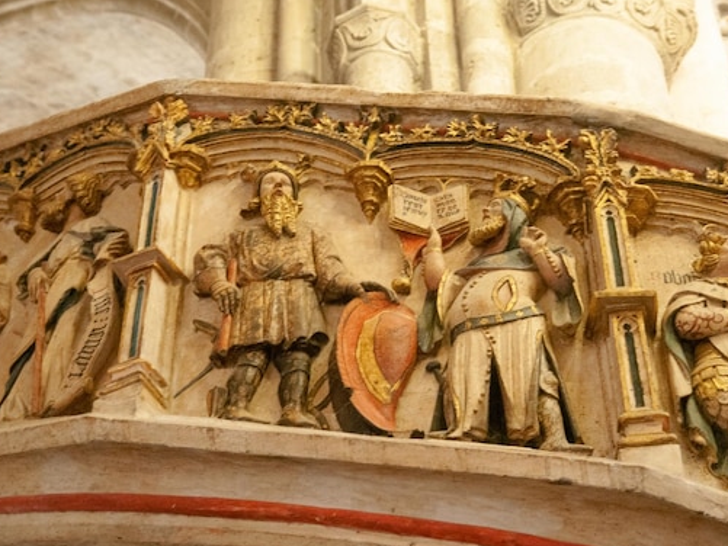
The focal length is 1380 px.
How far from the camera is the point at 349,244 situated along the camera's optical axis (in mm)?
5010

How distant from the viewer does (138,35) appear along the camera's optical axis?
11.2 metres

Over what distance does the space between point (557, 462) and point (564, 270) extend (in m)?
0.89

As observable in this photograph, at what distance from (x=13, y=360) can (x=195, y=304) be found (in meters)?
0.72

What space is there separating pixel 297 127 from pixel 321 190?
0.27 m

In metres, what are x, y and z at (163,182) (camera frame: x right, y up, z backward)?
(-0.74, 0.33, -5.06)

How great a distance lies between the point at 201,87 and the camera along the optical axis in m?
5.32

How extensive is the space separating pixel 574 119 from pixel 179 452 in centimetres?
198

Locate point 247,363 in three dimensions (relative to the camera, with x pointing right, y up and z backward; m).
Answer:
(-0.39, -0.30, -4.59)

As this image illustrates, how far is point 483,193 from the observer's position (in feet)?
16.7

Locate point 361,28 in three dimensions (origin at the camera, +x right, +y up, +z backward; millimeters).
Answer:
(-15, 1305, -7337)

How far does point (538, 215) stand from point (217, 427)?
5.00 ft

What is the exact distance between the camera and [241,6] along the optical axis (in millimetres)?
8041

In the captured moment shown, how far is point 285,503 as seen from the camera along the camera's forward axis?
164 inches

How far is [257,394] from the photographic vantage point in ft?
15.0

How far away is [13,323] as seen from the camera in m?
5.24

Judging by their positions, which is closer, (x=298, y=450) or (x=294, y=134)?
(x=298, y=450)

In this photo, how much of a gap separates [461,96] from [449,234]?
61 centimetres

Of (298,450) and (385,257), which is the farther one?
(385,257)

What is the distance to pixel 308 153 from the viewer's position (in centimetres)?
521
